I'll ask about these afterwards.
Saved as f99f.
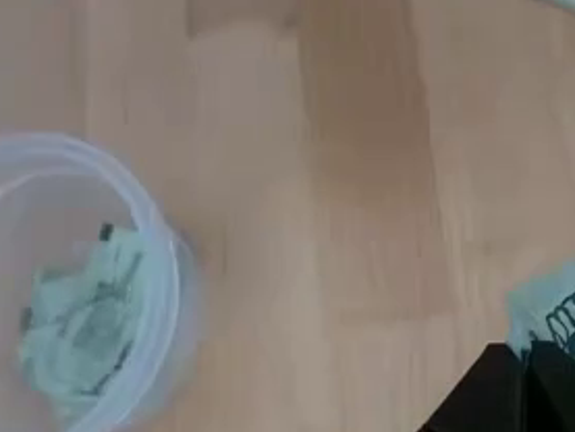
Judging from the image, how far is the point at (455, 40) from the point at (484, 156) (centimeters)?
5.0 centimetres.
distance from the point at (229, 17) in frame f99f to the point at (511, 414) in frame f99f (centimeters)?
25.1 centimetres.
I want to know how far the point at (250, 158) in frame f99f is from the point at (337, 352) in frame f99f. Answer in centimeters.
8.4 centimetres.
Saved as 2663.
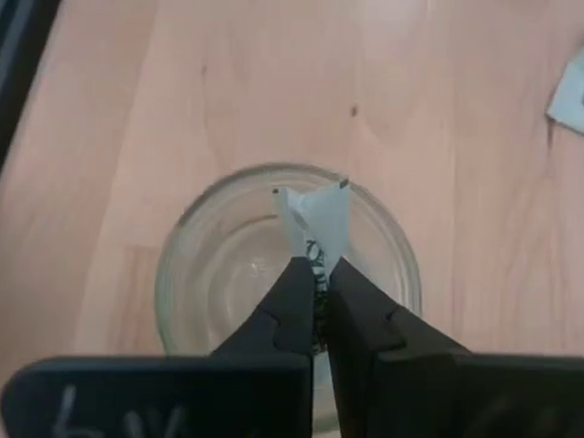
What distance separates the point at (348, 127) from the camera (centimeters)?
16.7 centimetres.
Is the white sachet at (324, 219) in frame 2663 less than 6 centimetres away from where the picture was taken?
No.
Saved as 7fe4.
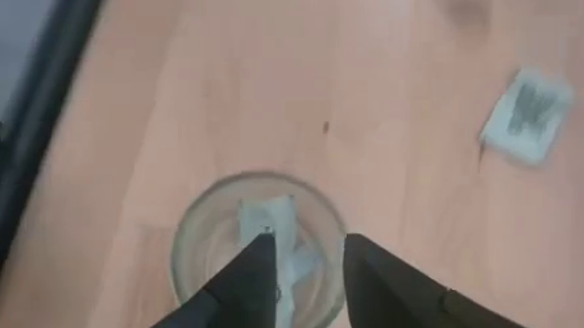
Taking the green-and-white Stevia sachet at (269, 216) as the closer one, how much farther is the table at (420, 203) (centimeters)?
5.7 centimetres.
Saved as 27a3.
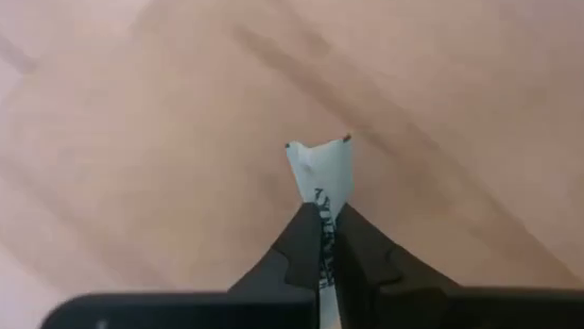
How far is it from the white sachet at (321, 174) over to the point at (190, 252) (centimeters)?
5.7 centimetres.
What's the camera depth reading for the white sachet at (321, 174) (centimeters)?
9.9 centimetres.
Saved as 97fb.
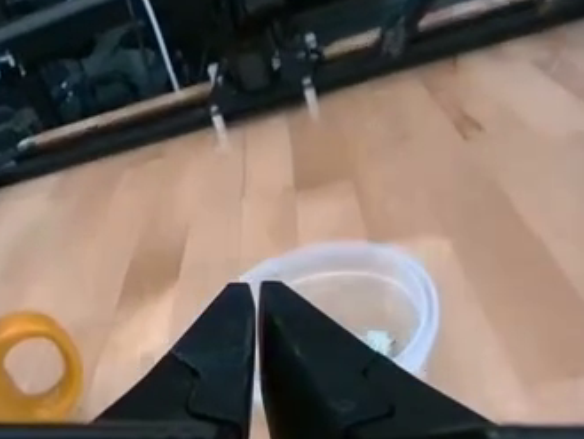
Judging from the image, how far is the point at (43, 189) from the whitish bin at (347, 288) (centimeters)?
47.7 centimetres.
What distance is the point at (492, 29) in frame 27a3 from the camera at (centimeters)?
10.8 centimetres.
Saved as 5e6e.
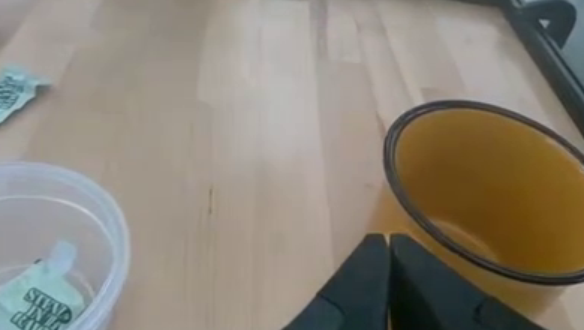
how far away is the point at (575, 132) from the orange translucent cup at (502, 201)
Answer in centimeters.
20.8 centimetres.
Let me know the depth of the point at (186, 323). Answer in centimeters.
24.3 centimetres.
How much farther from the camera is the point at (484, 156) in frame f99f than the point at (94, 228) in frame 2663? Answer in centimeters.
9.2 centimetres.
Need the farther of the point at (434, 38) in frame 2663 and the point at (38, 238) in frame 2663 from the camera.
The point at (434, 38) in frame 2663.
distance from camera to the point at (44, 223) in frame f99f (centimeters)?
26.7 centimetres.
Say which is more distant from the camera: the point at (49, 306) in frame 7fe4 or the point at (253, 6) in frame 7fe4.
The point at (253, 6) in frame 7fe4.
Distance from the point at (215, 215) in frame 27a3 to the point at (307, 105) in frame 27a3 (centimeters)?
4.9 centimetres.
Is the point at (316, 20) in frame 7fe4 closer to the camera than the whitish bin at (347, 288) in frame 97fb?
Yes.
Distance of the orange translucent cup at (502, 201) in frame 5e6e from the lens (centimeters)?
26.4 centimetres.
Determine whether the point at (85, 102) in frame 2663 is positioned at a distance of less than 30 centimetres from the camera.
Yes.
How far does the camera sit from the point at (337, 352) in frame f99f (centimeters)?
23.7 centimetres.
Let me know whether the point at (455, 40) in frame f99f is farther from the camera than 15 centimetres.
Yes.
